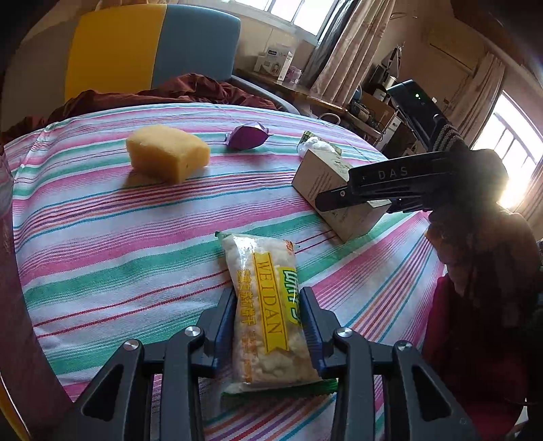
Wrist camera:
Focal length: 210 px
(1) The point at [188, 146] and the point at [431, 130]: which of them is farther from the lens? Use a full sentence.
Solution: In terms of distance to the camera, between the point at [188, 146] and the point at [431, 130] the larger belongs to the point at [188, 146].
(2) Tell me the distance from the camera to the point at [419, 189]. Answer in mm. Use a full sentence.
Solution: The point at [419, 189] is at a depth of 119 millimeters.
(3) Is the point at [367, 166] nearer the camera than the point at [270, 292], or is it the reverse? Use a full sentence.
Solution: In this photo, of the point at [367, 166] and the point at [270, 292], the one closer to the camera is the point at [270, 292].
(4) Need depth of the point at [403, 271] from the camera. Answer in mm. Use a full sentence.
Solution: The camera is separated from the point at [403, 271] by 205 millimeters.
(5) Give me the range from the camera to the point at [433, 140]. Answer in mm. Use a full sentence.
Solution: The point at [433, 140] has a depth from the camera of 106 millimeters.
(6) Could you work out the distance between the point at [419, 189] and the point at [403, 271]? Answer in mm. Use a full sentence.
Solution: Going straight from the point at [419, 189] to the point at [403, 271] covers 125 millimeters.
